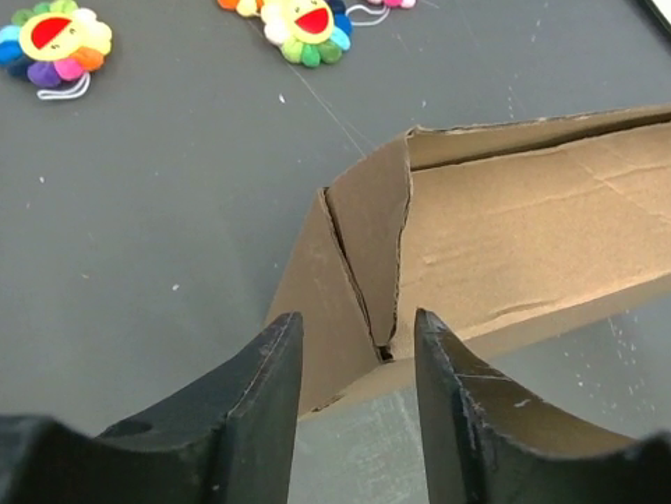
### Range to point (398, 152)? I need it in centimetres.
15.9 centimetres.

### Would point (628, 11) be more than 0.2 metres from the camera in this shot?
Yes.

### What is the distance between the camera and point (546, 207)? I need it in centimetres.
19.1 centimetres.

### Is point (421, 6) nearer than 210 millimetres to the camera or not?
No.

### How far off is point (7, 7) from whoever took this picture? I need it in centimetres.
37.6 centimetres.

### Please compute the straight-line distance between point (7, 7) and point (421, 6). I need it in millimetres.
316 millimetres.

